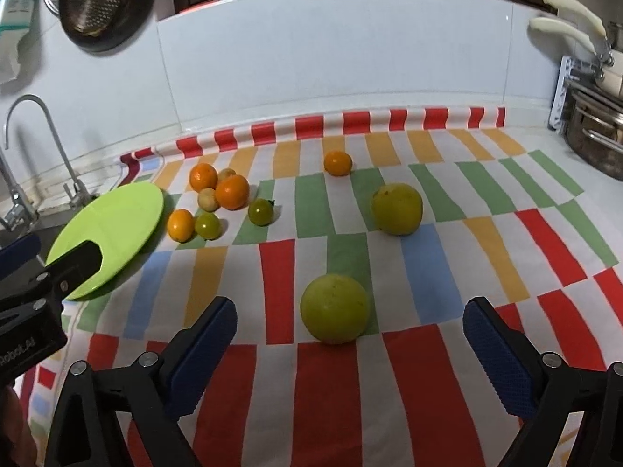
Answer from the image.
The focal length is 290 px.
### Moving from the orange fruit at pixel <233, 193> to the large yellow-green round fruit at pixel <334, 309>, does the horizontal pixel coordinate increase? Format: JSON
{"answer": "yes"}

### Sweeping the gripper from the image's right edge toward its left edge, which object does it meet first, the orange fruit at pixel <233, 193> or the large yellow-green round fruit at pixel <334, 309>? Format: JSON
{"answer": "the large yellow-green round fruit"}

